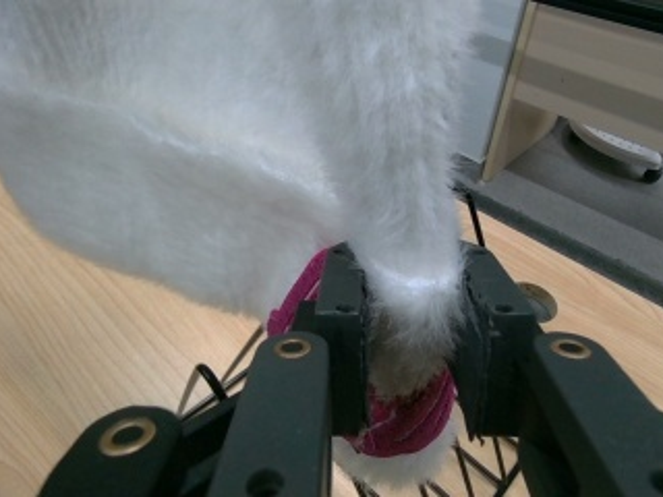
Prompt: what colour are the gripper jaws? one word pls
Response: Black

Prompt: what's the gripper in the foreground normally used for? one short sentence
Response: It's used to grasp and hold objects.

Prompt: Estimate the distance between the camera and the spot at column 400, row 280. Measure in mm.
Response: Depth: 89 mm.

Prompt: Which one is closer up, the spot at pixel column 473, row 272 or the spot at pixel column 500, row 247?
Response: Going with the spot at pixel column 473, row 272.

Prompt: Along the camera's optical axis, how much farther is the spot at pixel column 293, row 220 than the spot at pixel column 376, row 220? Measure in mm.
Response: The spot at pixel column 293, row 220 sits 39 mm further back.

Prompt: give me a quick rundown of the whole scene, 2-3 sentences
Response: A dark two-jaw gripper is pinching a piece of fluffy white material, with a band of magenta fabric just below it. Thin black wires sit underneath, over a light wood-grain surface. In the upper right there's a grey floor and part of some pale furniture.

